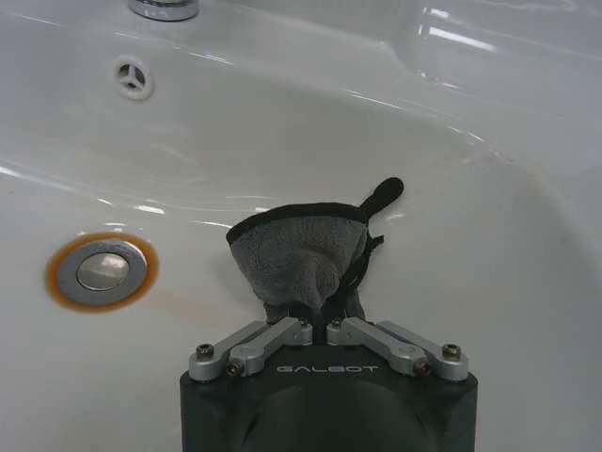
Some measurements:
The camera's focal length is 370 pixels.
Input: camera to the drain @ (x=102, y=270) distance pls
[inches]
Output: 10.2in
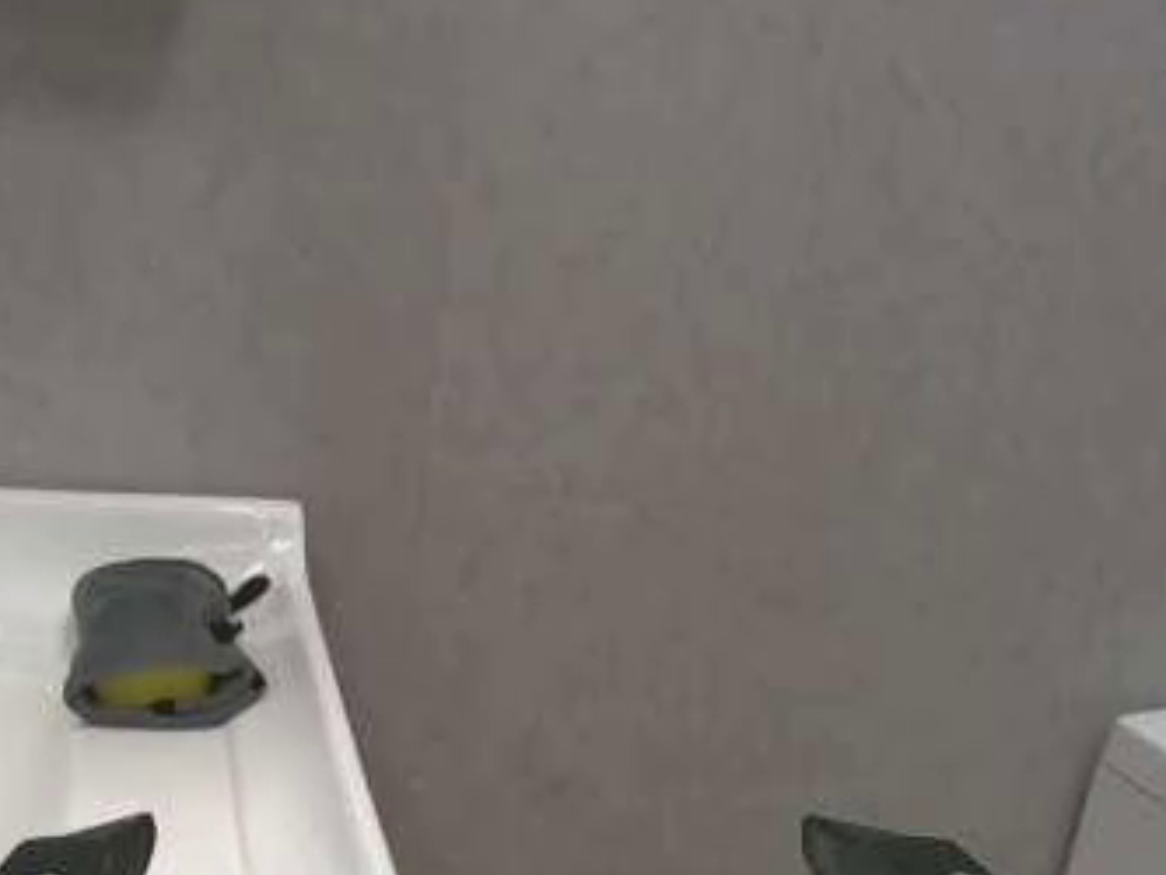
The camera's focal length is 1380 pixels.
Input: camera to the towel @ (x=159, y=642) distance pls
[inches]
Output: 29.2in
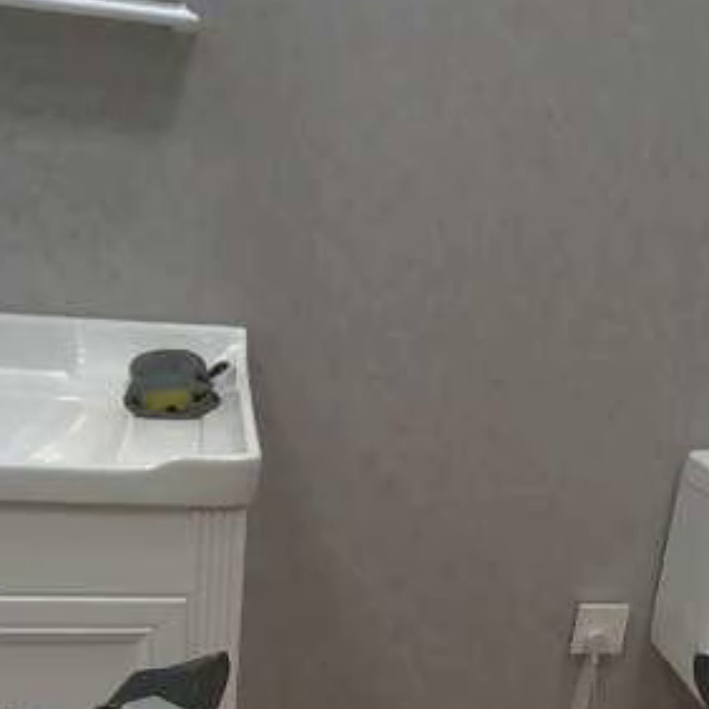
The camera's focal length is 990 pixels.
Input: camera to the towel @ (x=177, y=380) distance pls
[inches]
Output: 44.7in
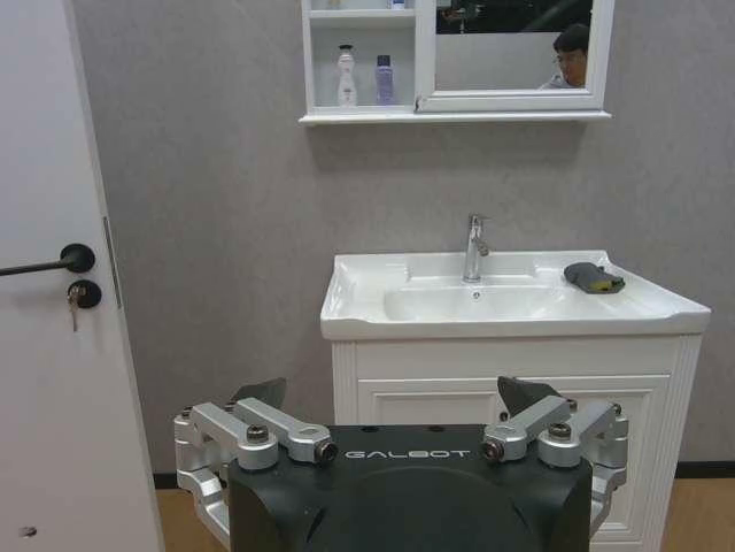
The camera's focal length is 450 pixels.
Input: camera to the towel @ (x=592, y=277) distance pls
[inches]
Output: 46.6in
